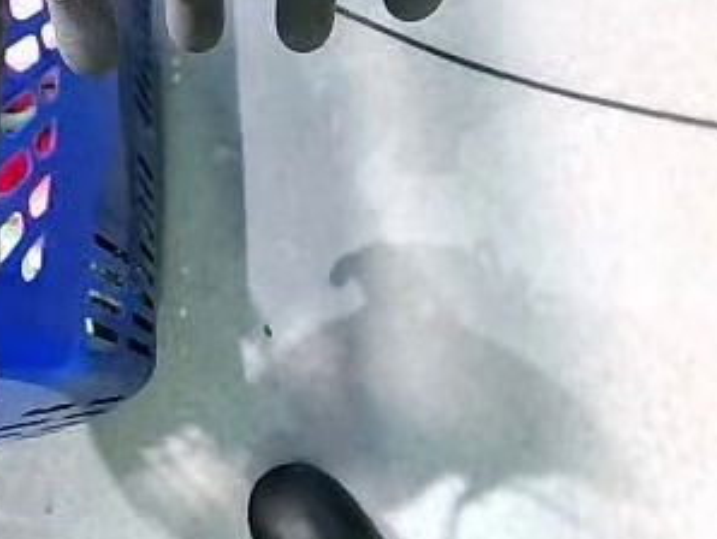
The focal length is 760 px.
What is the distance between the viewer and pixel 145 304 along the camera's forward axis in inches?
18.62

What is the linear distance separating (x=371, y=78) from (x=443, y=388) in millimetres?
254

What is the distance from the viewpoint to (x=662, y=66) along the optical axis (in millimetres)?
623

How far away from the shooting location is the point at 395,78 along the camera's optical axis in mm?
628

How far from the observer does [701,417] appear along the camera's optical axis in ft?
1.86

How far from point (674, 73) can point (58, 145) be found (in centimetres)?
48.8

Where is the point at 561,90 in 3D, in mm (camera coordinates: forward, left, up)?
(621, -157, 142)

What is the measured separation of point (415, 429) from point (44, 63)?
0.38 m

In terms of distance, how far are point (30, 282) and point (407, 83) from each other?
15.72 inches

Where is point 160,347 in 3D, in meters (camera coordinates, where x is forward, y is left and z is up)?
(0.587, 0.154, -0.061)

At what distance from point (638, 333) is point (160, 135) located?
1.287 ft

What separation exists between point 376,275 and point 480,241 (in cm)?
8.1

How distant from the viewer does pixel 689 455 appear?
56.2 cm

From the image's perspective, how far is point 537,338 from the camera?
581 mm

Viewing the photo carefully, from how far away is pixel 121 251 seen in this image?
42.0 cm

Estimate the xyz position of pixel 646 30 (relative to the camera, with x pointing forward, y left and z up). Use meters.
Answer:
(0.631, -0.223, 0.190)

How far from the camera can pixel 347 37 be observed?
63.7 centimetres

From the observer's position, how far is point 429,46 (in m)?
0.63
